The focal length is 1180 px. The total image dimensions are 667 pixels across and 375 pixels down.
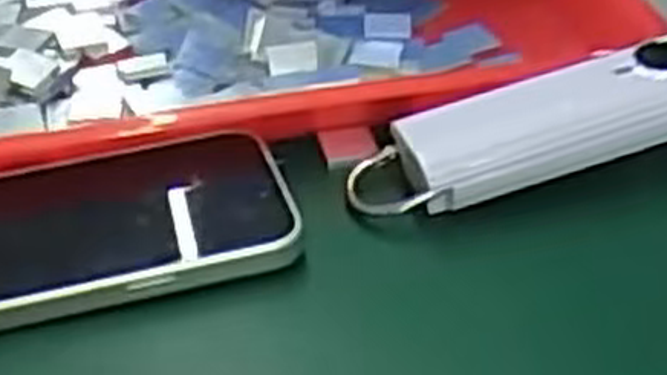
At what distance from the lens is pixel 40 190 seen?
0.419 m

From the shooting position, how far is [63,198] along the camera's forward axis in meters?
0.418

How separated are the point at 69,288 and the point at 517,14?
0.834ft

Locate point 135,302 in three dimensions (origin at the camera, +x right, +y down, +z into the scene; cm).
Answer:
(-6.4, 3.7, 38.1)

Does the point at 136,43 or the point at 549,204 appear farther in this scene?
the point at 136,43

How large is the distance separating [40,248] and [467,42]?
20.5 cm

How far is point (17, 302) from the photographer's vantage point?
367mm

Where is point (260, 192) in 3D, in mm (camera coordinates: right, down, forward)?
(-25, 2, 408)

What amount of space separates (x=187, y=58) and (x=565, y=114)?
0.158 m

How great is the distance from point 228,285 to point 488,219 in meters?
0.095

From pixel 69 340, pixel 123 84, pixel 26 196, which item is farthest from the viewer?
pixel 123 84

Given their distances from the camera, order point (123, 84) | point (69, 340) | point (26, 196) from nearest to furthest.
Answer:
point (69, 340) < point (26, 196) < point (123, 84)

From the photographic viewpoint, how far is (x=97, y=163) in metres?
0.425

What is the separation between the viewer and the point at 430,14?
0.524m

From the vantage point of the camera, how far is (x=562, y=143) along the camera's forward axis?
411 mm

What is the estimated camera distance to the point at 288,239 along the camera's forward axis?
39.1 cm

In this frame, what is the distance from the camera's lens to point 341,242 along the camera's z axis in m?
0.405

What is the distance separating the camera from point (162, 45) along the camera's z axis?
0.485 metres

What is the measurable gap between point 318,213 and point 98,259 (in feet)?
0.271

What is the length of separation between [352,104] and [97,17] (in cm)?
14.1

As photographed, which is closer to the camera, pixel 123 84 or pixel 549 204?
pixel 549 204

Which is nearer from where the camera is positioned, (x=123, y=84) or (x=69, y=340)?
(x=69, y=340)

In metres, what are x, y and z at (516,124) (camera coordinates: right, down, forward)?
(0.063, -0.022, 0.411)
